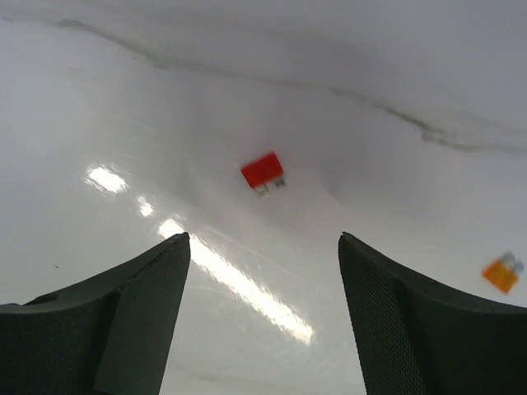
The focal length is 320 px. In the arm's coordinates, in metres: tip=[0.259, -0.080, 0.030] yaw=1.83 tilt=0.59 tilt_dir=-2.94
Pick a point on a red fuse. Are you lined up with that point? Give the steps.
Red fuse: pixel (266, 170)
Spot straight below the gripper: (250, 219)
Offset right in the image ≈ 0.009 m
Offset up in the image ≈ 0.027 m
Image right, in the arm's axes = (cos(yaw), sin(yaw)) = (cos(1.83), sin(1.83)) = (-0.256, 0.967)
Image up, in the arm's axes = (-sin(yaw), cos(yaw)) = (-0.967, -0.256)
Move = offset right · image right + offset up · image up = 0.009 · (-0.256, 0.967) + 0.027 · (-0.967, -0.256) = (-0.028, 0.002) m
New position = tip + move = (0.259, -0.080) + (-0.028, 0.002) = (0.231, -0.078) m
Distance to move = √((-0.028)² + 0.002²) = 0.028 m
Lined up (within 0.02 m)? 0.028 ≥ 0.02, so no
